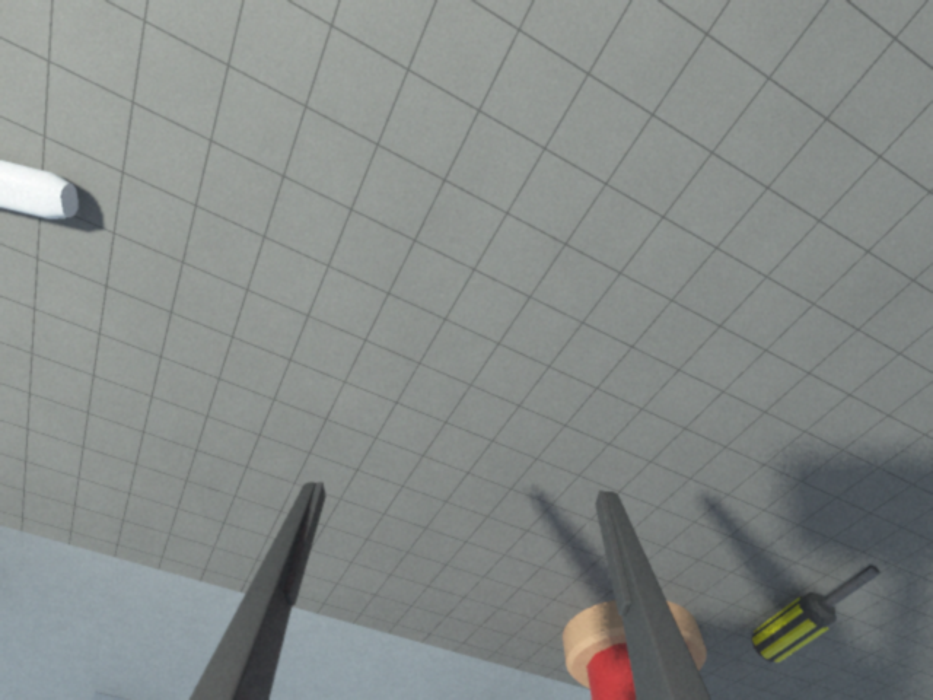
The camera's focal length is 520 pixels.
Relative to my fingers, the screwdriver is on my right.
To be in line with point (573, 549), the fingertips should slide 6 cm to the right.
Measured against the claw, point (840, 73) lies right.
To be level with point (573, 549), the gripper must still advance 8 cm.
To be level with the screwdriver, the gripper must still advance 7 cm.
